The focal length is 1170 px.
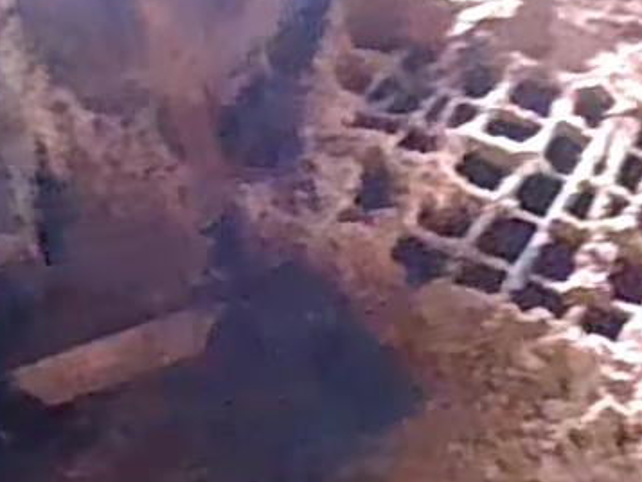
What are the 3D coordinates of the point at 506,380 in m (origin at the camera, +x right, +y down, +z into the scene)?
(0.252, 0.189, 1.591)

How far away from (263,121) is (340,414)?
560 millimetres

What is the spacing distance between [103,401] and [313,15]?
2.736 ft

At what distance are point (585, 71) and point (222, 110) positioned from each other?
2.099 ft

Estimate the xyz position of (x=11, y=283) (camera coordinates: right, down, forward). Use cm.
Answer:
(-38.6, 5.3, 146.9)

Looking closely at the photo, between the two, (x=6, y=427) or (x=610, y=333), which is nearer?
(x=6, y=427)

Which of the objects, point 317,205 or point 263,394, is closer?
point 263,394

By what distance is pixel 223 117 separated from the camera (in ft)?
6.135

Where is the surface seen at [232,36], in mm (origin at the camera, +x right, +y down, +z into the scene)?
(-143, -331, 1907)

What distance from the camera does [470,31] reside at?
2.102 metres

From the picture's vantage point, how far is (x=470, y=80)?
79.92 inches

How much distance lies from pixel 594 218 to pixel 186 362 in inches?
26.98

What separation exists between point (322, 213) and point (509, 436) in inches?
18.03

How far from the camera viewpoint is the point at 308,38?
6.607ft

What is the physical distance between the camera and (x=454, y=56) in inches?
81.53

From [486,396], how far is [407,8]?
2.722 ft

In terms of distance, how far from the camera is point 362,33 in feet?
6.824

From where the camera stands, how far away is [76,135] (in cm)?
158.5

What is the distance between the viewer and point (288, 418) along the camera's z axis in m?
1.536

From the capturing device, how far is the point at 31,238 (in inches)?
58.77
